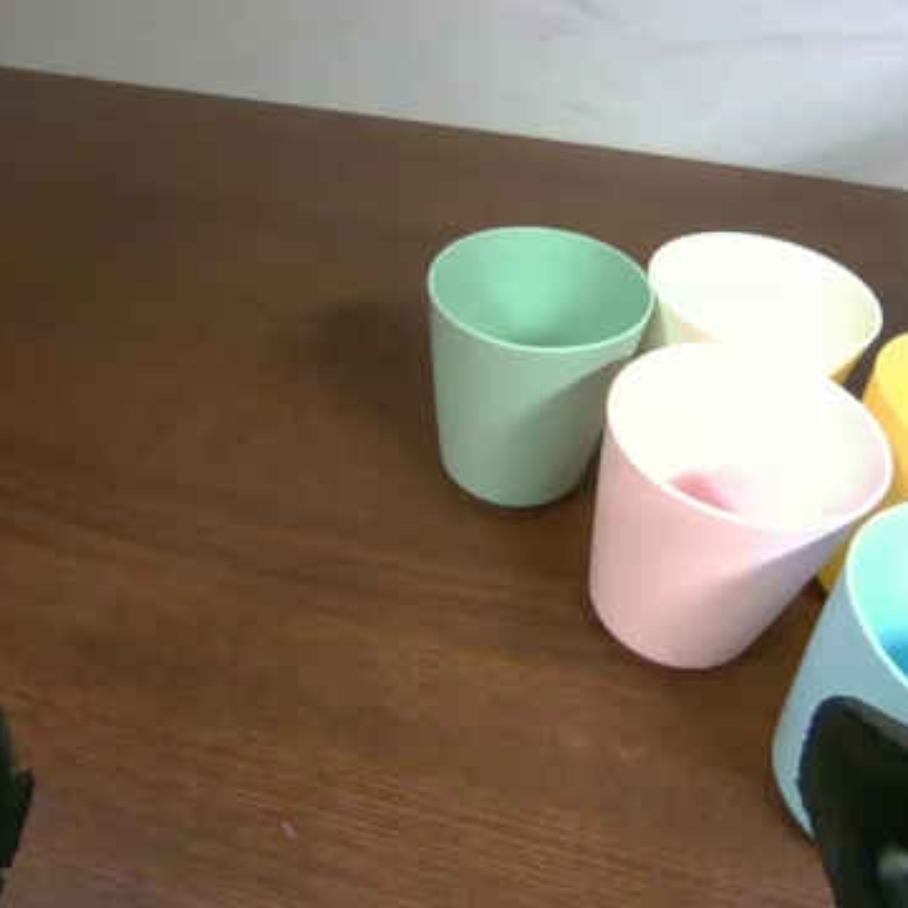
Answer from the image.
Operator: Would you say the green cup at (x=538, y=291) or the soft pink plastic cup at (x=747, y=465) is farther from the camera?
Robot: the green cup
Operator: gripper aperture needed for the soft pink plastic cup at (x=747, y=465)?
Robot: Probably around 9.8 cm.
